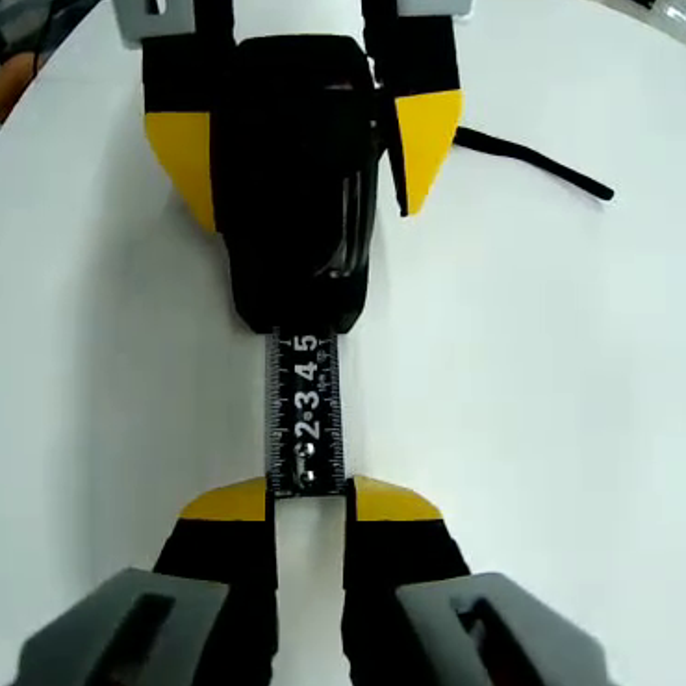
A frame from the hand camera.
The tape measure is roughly 2.3 centimeters across.
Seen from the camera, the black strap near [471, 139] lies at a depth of 18.1 centimeters.
